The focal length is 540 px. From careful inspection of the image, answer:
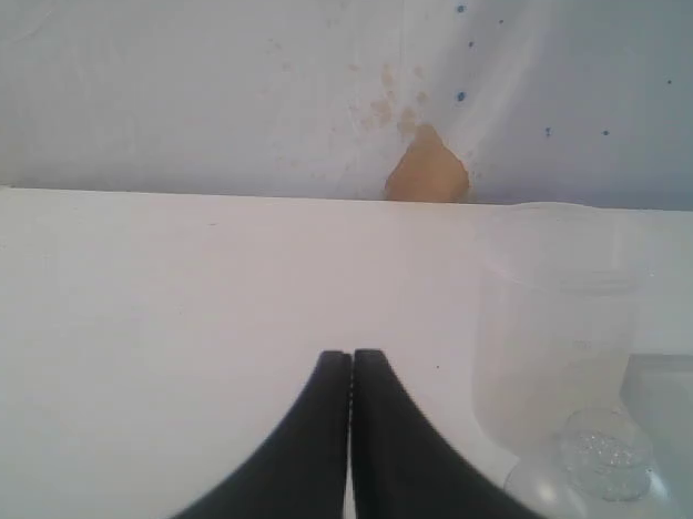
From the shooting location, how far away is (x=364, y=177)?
2.441 feet

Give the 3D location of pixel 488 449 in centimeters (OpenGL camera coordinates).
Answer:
(9.2, -12.3, -36.5)

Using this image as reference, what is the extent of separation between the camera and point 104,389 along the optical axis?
0.417 meters

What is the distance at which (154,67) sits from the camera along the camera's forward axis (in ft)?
2.270

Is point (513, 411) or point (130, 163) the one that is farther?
point (130, 163)

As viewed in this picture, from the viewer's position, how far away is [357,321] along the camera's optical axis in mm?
492

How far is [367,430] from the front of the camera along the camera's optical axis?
0.287 ft

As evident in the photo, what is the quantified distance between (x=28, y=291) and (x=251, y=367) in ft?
0.851

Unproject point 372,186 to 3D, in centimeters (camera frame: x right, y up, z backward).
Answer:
(3.5, 10.0, -74.9)

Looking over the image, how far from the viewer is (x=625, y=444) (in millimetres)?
291

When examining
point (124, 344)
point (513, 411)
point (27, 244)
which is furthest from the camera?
point (27, 244)

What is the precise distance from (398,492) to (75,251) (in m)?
0.624

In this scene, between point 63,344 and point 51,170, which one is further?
point 51,170

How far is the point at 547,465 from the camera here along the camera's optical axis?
29.6 cm

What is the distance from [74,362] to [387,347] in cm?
25.3

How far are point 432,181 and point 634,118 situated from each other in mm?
254

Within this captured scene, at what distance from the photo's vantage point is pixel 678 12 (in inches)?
23.93
